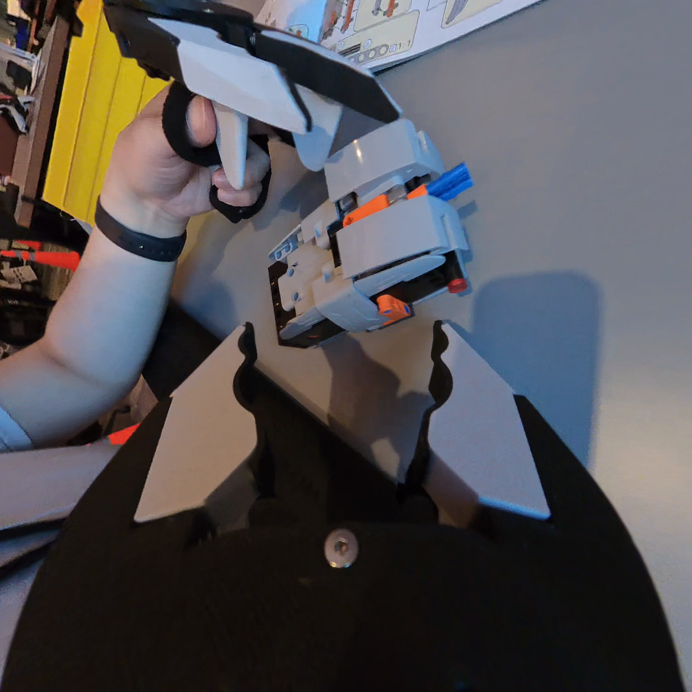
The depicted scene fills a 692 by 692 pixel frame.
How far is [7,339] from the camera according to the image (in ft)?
8.13

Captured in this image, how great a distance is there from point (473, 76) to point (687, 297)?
149mm

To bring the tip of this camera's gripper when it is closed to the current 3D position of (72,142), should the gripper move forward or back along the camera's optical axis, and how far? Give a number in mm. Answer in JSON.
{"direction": "forward", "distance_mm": 318}

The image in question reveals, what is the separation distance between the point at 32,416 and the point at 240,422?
1.035 feet

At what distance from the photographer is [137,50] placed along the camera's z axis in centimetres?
13.1

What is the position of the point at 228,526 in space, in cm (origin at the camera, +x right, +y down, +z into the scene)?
(-2.7, 4.2, 6.7)

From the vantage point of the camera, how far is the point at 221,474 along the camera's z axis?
2.61 inches

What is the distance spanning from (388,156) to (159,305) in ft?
0.85

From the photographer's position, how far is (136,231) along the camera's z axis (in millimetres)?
231

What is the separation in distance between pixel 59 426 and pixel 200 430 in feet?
1.04

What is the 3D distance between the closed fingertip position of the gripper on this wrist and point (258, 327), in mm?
126

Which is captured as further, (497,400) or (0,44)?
(0,44)

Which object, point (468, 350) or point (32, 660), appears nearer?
point (32, 660)

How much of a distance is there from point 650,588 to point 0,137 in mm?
3039

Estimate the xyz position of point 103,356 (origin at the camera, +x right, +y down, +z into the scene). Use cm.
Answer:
(-23.3, 1.0, 28.0)

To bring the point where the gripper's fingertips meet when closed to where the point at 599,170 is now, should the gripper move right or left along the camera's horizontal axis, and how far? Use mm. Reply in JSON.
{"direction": "right", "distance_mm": 107}

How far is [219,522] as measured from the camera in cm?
6.4

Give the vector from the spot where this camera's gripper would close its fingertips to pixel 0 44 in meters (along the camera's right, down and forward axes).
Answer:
(-1.478, -1.278, 1.091)

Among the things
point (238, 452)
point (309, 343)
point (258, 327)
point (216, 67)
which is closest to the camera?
point (238, 452)

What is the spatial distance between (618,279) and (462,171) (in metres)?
0.07

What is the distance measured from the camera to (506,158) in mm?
143

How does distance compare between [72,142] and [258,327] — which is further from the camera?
[72,142]

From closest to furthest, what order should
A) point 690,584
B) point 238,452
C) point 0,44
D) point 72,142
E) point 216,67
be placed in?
1. point 238,452
2. point 690,584
3. point 216,67
4. point 72,142
5. point 0,44

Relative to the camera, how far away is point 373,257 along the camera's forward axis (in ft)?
0.40

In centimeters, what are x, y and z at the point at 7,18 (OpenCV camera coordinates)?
(-453.6, -439.1, 389.3)

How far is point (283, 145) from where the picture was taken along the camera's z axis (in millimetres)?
258

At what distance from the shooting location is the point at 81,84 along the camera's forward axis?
0.46m
